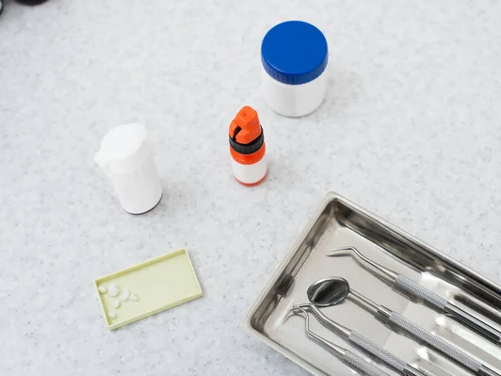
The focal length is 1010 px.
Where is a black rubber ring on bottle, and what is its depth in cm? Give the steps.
Location: (249, 146)
Edges: (232, 147), (263, 140)
Size in the image = √((263 − 232)² + (147 − 140)²) = 32 px
Physical size ≈ 1.9 cm
Distance from the camera = focal length × physical size / size in the image = 1010 × 1.9 / 32 = 60.0 cm
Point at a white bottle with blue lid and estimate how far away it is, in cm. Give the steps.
Location: (294, 68)
Edges: (294, 21), (295, 116)
Size in the image = √((295 − 294)² + (116 − 21)²) = 95 px
Physical size ≈ 5.9 cm
Distance from the camera = focal length × physical size / size in the image = 1010 × 5.9 / 95 = 62.7 cm
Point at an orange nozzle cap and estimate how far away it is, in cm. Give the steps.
Location: (245, 125)
Edges: (240, 143), (250, 107)
Size in the image = √((250 − 240)² + (143 − 107)²) = 37 px
Physical size ≈ 2.2 cm
Distance from the camera = focal length × physical size / size in the image = 1010 × 2.2 / 37 = 60.1 cm
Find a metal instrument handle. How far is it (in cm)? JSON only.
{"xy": [473, 322], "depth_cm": 58.2}
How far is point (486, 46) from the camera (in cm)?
69.7
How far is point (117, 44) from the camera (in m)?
0.700
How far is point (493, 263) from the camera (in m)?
0.613
